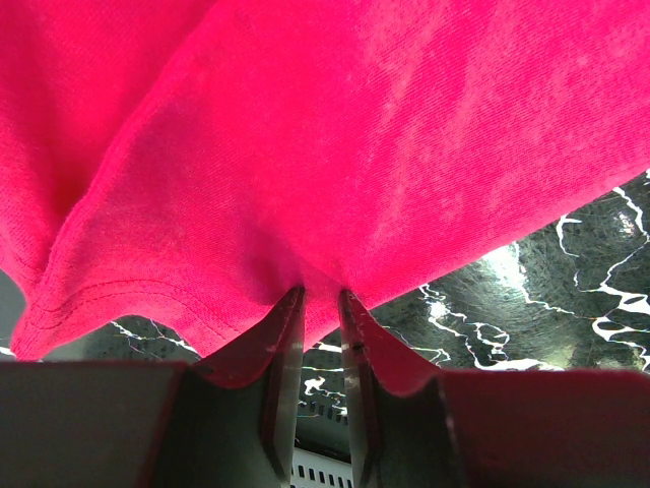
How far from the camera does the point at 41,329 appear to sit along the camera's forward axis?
0.122 meters

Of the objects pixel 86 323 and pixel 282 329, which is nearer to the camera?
pixel 282 329

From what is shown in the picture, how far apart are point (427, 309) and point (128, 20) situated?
0.444ft

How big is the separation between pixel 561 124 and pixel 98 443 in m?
0.110

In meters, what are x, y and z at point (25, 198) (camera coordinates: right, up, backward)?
(-0.079, 0.013, -0.103)

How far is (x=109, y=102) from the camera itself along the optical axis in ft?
0.305

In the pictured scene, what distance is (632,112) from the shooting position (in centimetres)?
9.3

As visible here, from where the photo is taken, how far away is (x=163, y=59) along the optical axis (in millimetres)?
86

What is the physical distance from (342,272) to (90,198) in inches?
3.04

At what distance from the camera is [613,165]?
10.2 centimetres

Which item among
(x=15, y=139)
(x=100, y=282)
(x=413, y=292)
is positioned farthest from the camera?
(x=413, y=292)

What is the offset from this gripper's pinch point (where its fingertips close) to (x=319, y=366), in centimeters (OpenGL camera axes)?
(-0.2, -4.0, -4.8)

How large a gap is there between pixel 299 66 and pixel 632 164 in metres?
0.088

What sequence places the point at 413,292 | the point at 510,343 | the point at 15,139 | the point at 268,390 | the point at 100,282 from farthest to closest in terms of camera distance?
the point at 510,343 > the point at 413,292 > the point at 100,282 > the point at 15,139 > the point at 268,390

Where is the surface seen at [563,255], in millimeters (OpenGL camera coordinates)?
(83, -3, -137)

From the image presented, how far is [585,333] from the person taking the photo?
0.177 m

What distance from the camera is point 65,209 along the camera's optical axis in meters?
0.109

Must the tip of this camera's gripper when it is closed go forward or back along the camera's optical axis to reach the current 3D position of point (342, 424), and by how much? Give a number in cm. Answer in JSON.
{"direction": "forward", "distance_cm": 10.8}

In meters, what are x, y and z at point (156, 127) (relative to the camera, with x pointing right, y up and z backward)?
(-0.041, 0.029, -0.096)

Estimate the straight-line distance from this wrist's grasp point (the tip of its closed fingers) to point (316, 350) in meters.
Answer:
0.046

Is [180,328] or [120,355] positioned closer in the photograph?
[180,328]

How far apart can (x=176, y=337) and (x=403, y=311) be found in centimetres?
10.0

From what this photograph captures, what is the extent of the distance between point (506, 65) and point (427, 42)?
0.019 metres

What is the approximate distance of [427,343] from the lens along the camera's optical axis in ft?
0.595

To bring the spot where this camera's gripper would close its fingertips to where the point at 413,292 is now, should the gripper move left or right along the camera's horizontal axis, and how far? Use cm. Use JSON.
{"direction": "right", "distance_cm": 3.5}

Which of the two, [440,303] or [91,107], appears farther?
[440,303]

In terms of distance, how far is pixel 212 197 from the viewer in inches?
4.42
